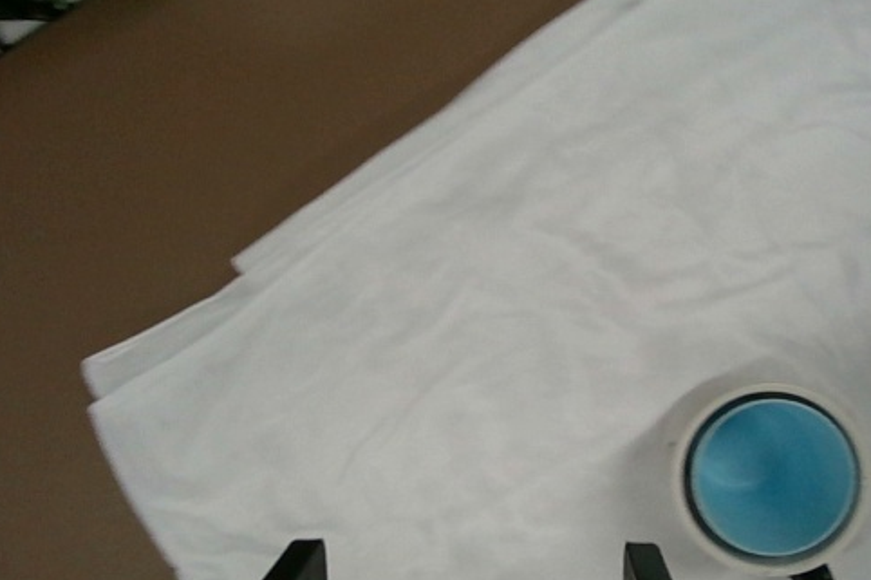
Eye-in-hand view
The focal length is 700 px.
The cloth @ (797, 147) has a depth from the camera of 42.2cm.
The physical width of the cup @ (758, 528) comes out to 9.6cm.
